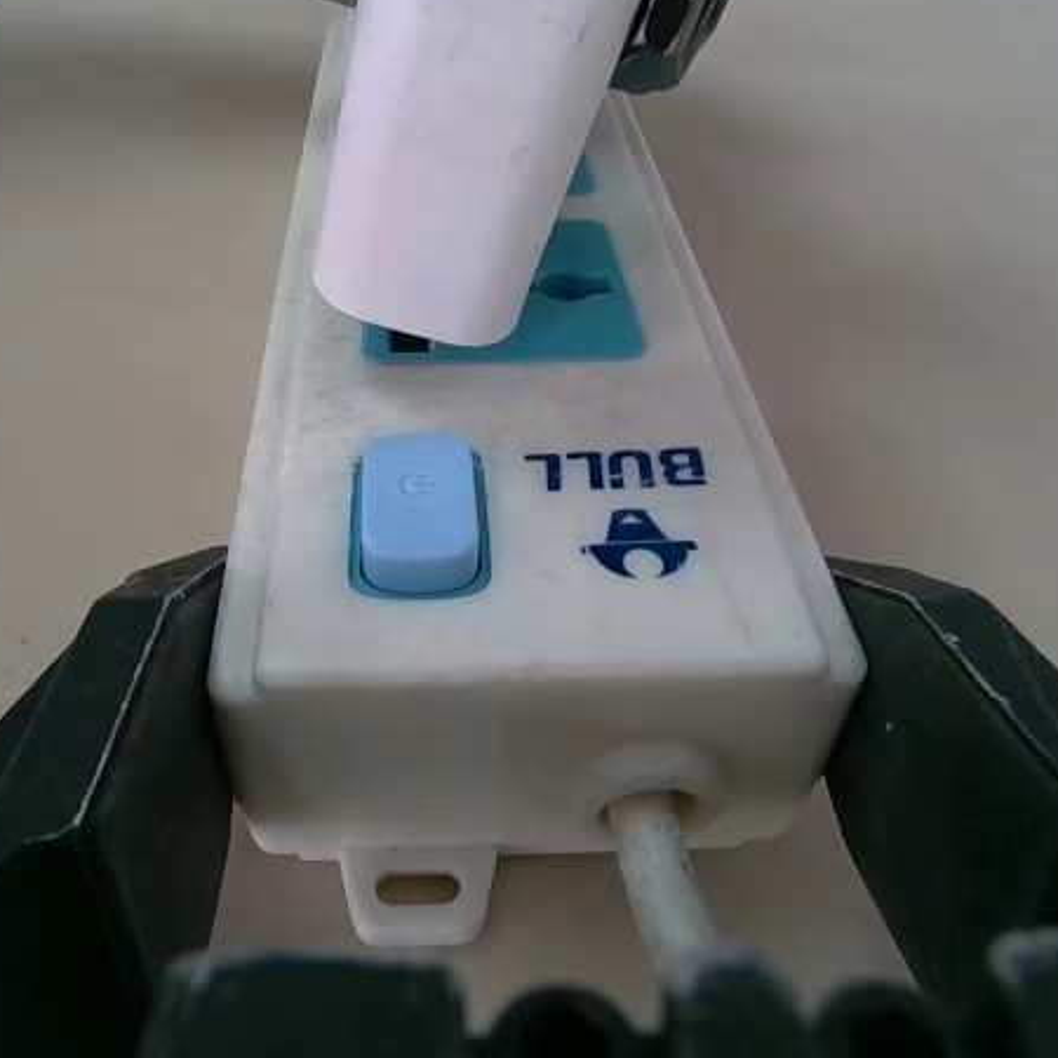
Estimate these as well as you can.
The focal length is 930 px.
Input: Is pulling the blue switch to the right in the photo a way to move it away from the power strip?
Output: no
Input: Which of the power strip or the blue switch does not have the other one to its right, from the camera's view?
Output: the power strip
